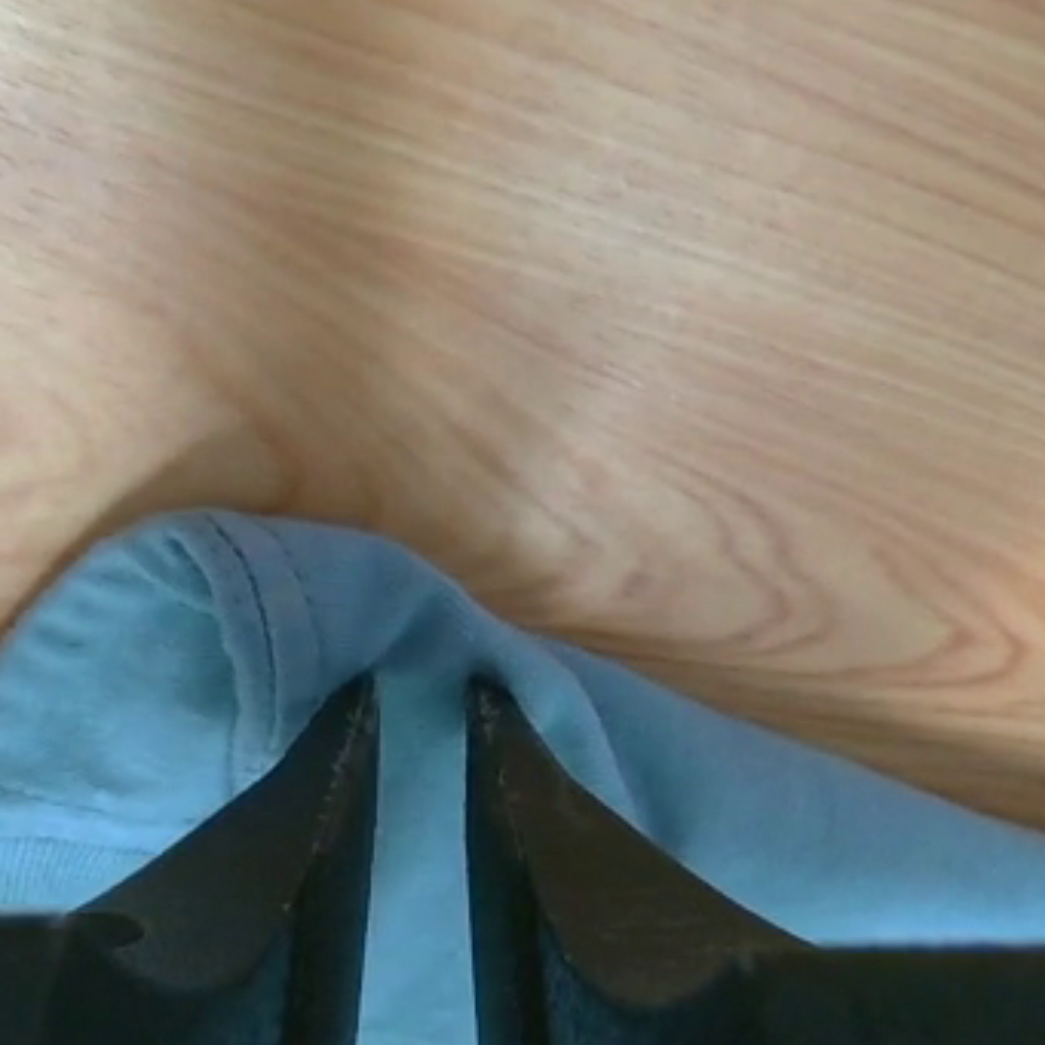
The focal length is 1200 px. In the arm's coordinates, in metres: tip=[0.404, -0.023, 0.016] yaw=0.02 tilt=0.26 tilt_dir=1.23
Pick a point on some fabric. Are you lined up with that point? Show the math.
Fabric: pixel (167, 672)
Going straight down, the gripper lands at: (419, 709)
Gap right in the image ~ -0.030 m
Gap up in the image ~ 0.008 m
Image right, in the arm's axes = (cos(yaw), sin(yaw)) = (cos(0.02), sin(0.02)) = (1.000, 0.020)
Image up, in the arm's axes = (-sin(yaw), cos(yaw)) = (-0.020, 1.000)
Move = gap right * image right + gap up * image up = -0.030 * (1.000, 0.020) + 0.008 * (-0.020, 1.000) = (-0.030, 0.007) m
Goal = tip + move = (0.404, -0.023) + (-0.030, 0.007) = (0.374, -0.016) m
Distance to move = sqrt((-0.030)**2 + 0.007**2) = 0.031 m
Lined up (within 0.02 m)? 0.031 >= 0.02, so no
